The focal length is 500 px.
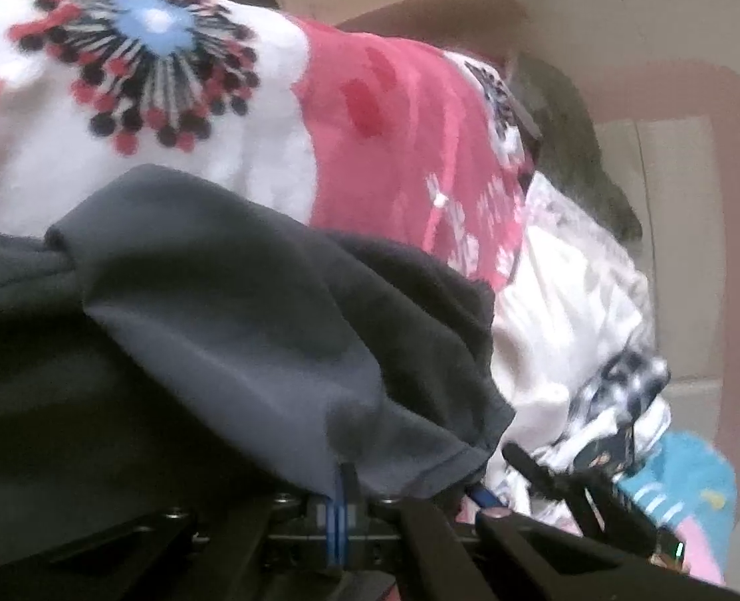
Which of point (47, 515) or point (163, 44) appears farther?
point (163, 44)

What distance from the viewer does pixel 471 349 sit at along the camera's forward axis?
0.377m

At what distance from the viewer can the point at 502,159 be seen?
640mm

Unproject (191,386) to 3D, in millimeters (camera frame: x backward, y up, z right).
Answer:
(-136, -24, -52)

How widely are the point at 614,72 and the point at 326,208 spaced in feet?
3.245

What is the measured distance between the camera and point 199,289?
0.489 feet

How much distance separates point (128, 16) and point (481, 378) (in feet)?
1.125

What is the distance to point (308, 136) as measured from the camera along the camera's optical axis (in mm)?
278

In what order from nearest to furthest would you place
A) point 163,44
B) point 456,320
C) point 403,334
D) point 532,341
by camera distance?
point 163,44, point 403,334, point 456,320, point 532,341

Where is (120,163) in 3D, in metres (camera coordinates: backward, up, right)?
(-0.166, 0.054, -0.092)

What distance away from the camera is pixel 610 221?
88.7 cm

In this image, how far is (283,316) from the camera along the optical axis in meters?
0.168

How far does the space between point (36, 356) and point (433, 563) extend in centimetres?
11.7

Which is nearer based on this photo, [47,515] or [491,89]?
[47,515]

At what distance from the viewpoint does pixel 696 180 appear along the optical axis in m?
0.909

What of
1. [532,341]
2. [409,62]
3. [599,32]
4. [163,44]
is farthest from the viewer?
[599,32]

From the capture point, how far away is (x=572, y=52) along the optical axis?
0.967 meters

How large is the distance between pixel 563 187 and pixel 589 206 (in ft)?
0.220

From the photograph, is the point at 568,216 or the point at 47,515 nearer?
the point at 47,515

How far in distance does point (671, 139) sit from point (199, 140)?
1.069 m

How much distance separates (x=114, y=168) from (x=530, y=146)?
73.7 cm

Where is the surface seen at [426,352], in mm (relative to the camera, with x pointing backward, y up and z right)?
(-313, -33, 36)

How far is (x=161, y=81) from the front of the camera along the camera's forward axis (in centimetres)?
18.4
